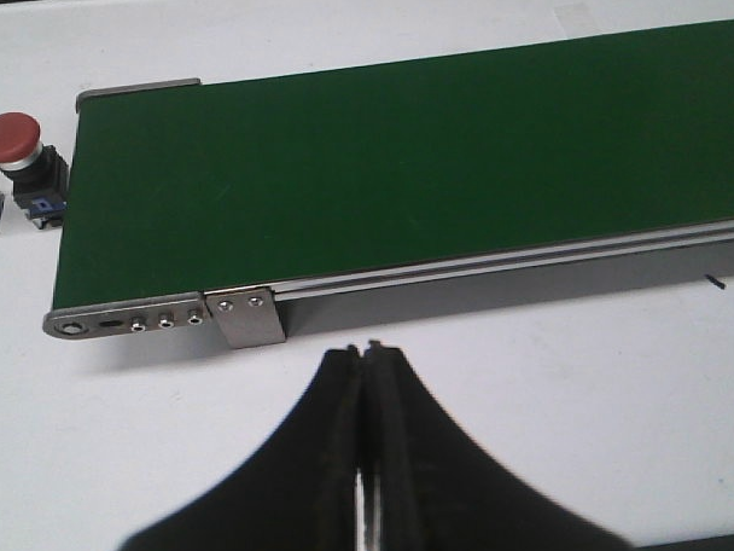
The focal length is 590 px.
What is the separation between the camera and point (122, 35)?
50.2 cm

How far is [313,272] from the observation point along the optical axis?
309 mm

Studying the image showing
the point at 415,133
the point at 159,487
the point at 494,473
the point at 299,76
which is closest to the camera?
the point at 494,473

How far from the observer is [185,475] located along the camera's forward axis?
1.081 feet

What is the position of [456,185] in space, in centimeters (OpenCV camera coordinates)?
(5.1, -5.1, 33.3)

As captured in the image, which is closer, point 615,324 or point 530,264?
point 530,264

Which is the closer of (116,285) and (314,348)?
(116,285)

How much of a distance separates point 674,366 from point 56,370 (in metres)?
0.368

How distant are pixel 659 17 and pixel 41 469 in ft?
1.865

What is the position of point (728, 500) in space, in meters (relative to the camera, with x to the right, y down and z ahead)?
(0.190, 0.118, 0.320)

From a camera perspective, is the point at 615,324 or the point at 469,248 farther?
the point at 615,324

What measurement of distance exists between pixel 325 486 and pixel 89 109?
0.366 metres

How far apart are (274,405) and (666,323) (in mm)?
243

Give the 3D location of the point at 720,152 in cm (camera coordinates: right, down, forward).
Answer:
(20.3, -7.0, 34.2)

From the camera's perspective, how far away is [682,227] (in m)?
0.320

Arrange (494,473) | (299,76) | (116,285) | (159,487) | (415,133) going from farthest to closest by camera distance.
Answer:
1. (299,76)
2. (415,133)
3. (159,487)
4. (116,285)
5. (494,473)

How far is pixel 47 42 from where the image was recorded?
49.9 cm

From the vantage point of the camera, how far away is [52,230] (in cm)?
41.0

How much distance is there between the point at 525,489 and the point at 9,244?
0.428 meters

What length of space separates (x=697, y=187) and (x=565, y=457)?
6.51 inches

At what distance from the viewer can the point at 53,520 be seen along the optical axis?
320 mm

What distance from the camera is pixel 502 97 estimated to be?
36.6 cm

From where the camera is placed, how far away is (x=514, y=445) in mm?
335
